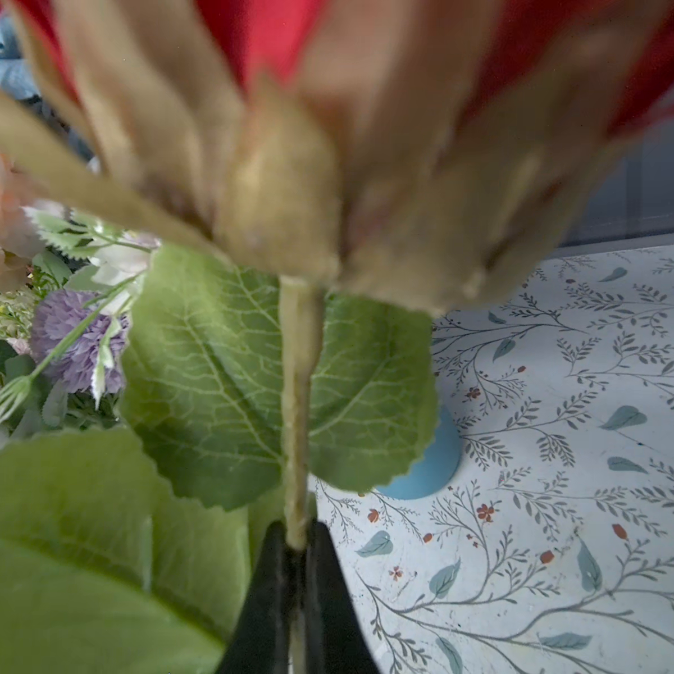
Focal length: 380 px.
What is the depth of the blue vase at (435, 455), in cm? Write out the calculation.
Actual span ≈ 7.8 cm
Endpoints: (402, 499), (457, 427)
Span in the image = √((457 - 402)² + (499 - 427)²) = 91 px
Depth = focal length · actual span / span in the image = 380 · 7.8 / 91 = 32.6 cm
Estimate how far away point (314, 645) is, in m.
0.061
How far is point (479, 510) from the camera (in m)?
0.315
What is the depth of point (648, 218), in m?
0.425
